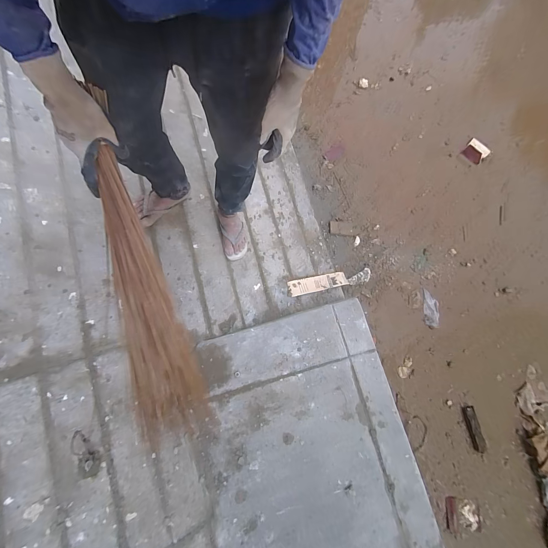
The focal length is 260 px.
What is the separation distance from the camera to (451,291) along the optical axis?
123.4cm

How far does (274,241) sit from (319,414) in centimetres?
68.0

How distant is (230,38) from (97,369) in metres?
0.89

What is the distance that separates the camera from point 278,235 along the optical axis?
44.99 inches

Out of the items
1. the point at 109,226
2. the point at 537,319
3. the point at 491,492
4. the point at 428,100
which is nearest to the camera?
the point at 109,226

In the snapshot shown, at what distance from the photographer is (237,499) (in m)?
0.83

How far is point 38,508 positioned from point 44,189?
0.91 metres

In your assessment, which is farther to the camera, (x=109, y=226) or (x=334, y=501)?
(x=334, y=501)

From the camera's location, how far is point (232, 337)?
0.95 metres

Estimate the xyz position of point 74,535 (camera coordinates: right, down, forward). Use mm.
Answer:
(-517, 676, 681)

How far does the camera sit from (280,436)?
88.7 centimetres

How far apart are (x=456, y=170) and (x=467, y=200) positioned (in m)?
0.18

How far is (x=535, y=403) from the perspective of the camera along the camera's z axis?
1.13 m

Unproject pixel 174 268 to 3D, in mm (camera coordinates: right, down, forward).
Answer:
(-363, -20, 959)

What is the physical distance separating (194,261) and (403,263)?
945 millimetres

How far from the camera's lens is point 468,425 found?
1.10m

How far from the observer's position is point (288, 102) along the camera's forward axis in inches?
18.07

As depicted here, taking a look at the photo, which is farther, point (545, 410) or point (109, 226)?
point (545, 410)

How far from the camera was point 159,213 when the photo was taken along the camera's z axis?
0.97 m

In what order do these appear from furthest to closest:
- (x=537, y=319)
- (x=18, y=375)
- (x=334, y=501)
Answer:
1. (x=537, y=319)
2. (x=334, y=501)
3. (x=18, y=375)

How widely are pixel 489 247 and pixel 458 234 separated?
0.17m

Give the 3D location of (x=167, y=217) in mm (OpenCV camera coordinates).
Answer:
(-395, -212, 981)

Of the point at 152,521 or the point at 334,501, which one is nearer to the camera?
the point at 152,521
